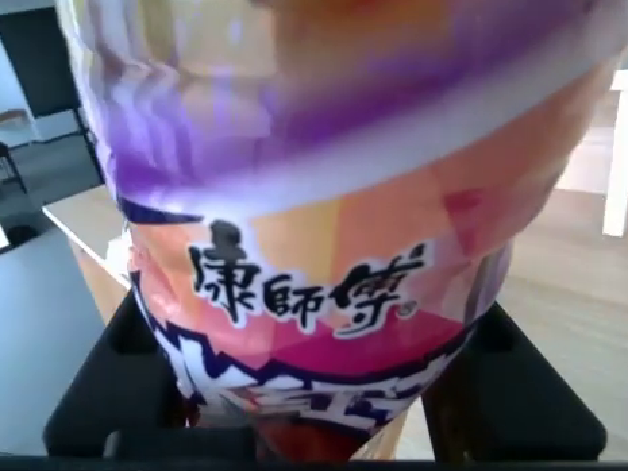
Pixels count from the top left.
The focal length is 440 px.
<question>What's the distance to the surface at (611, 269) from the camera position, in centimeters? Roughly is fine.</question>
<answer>Close to 46 cm.</answer>
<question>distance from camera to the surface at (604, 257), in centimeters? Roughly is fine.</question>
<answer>Roughly 48 cm from the viewpoint.</answer>
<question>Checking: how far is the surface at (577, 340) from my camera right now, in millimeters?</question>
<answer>Roughly 385 mm from the viewpoint.</answer>
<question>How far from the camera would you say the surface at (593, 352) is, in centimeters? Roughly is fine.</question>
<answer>Depth: 37 cm.</answer>
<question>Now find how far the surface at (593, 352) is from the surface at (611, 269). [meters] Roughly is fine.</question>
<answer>Straight line: 0.13 m.</answer>
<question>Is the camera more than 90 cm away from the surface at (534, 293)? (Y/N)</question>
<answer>N</answer>
